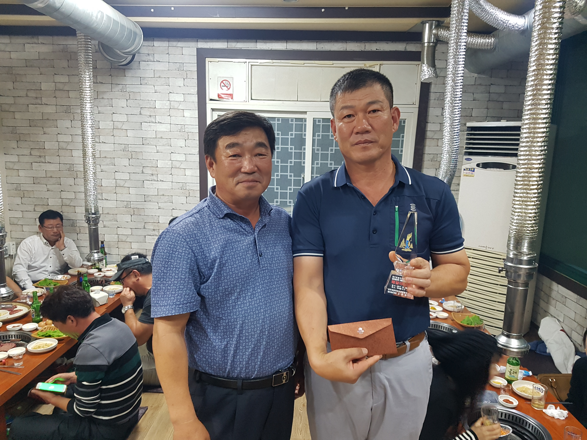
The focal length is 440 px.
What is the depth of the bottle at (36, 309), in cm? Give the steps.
Endpoints: (34, 291), (37, 323)
Physical size ≈ 21.9 cm
Apparent size = √((37 − 34)² + (323 − 291)²) = 32 px
Distance from the camera = focal length × physical size ÷ apparent size = 440 × 21.9 ÷ 32 = 301.1 cm
